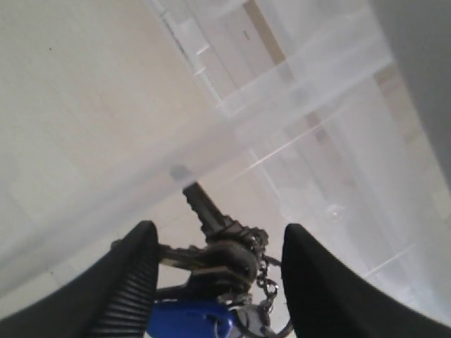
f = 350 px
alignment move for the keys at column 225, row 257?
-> Right 0.1 centimetres, then down 0.7 centimetres.
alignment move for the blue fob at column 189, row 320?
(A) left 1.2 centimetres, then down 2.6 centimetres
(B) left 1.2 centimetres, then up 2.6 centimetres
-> A
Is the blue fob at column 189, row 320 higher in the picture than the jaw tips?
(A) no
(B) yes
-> A
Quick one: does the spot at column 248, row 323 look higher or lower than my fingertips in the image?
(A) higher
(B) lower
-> B
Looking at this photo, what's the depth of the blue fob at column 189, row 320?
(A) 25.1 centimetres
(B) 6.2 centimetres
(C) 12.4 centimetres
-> C
